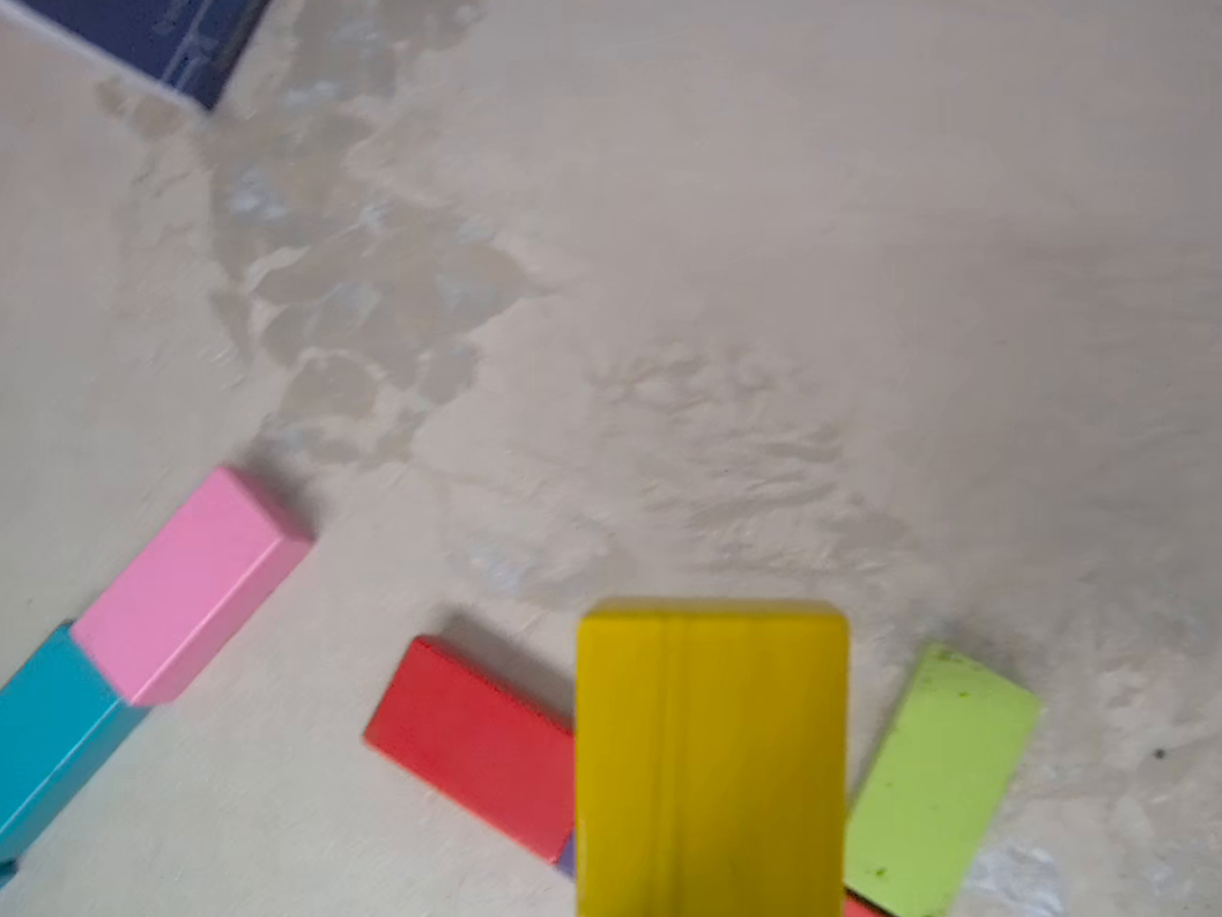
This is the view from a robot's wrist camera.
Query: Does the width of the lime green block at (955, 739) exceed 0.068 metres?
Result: No
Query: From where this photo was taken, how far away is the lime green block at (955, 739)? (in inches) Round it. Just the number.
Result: 8
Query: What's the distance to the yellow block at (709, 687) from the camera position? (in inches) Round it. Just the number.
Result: 3
